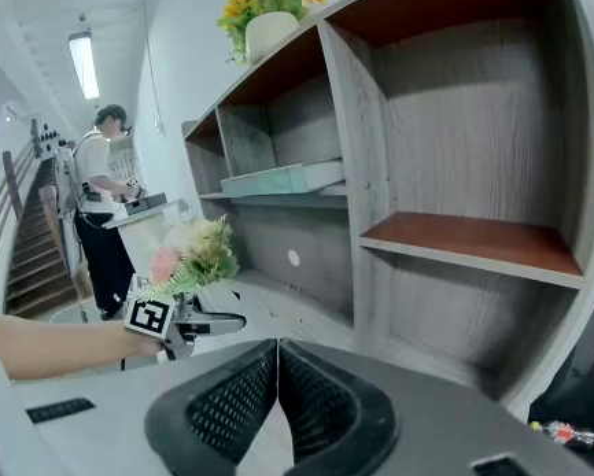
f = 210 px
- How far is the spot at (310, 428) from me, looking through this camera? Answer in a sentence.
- The picture puts the spot at (310, 428) at a depth of 7.3 cm.
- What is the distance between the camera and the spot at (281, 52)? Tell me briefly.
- The spot at (281, 52) is at a depth of 22.0 cm.
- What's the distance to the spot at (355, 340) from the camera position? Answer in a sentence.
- The camera is separated from the spot at (355, 340) by 30.6 cm.
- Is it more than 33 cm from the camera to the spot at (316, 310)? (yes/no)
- yes
